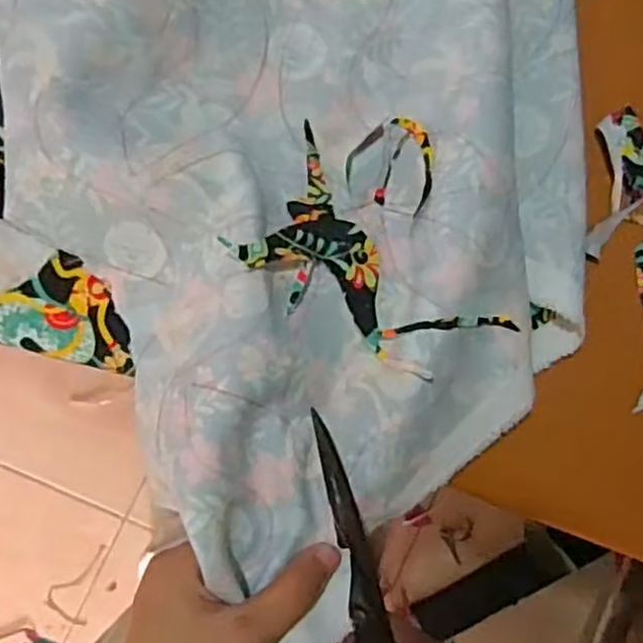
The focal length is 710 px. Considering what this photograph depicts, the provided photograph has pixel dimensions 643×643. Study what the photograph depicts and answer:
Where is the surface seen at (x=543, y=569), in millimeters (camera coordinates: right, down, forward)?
(332, 366, 1019)

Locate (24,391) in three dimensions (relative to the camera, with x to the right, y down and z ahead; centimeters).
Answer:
(-41.5, 9.8, 105.4)

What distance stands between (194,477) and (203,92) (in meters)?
0.176

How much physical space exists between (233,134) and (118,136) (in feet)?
0.164

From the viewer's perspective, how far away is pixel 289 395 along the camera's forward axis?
1.037 feet

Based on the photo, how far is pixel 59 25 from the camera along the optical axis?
308mm

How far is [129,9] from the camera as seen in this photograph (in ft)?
1.021

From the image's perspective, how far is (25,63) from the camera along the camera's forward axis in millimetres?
314

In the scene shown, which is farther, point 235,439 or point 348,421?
point 348,421

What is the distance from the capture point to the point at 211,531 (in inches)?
11.34

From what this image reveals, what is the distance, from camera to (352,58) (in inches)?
13.45

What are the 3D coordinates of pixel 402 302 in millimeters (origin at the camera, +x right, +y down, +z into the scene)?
(40, -9, 332)

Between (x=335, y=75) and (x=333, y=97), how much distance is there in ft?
0.034

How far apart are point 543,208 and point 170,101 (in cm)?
18.8

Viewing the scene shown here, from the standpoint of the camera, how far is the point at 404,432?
1.050 feet

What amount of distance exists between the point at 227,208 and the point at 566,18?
0.197 metres

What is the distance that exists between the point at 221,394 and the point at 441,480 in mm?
121

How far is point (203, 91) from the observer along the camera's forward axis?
33.6 centimetres

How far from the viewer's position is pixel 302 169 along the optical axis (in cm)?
33.6

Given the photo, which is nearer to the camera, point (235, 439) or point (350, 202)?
point (235, 439)

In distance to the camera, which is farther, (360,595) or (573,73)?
(573,73)
